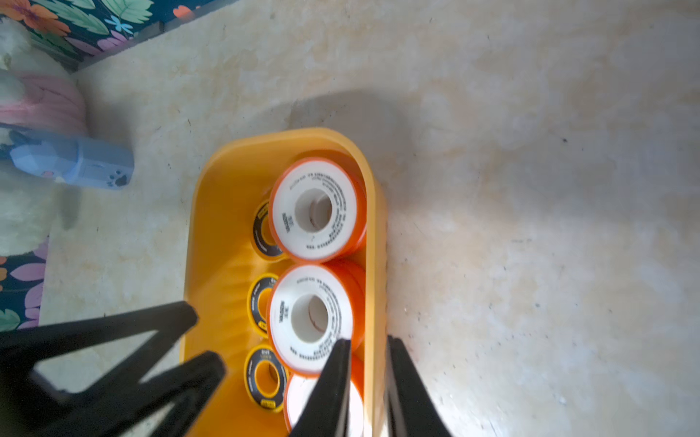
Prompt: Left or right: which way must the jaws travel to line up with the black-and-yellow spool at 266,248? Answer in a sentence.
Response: In the photo, the black-and-yellow spool at 266,248 is found to the left of the gripper.

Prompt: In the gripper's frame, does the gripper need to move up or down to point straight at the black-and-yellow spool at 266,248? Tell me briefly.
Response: Go down.

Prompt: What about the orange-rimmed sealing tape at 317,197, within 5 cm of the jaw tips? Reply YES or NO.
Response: NO

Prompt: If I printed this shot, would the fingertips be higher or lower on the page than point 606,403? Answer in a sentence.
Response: The fingertips are higher in the shot.

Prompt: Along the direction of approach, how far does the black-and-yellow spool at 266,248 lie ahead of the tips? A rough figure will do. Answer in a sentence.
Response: The black-and-yellow spool at 266,248 lies ahead of the gripper tips, along the gripper axis, by 13 cm.

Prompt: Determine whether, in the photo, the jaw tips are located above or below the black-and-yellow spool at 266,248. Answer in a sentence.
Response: The jaw tips appear below the black-and-yellow spool at 266,248 in the photo.

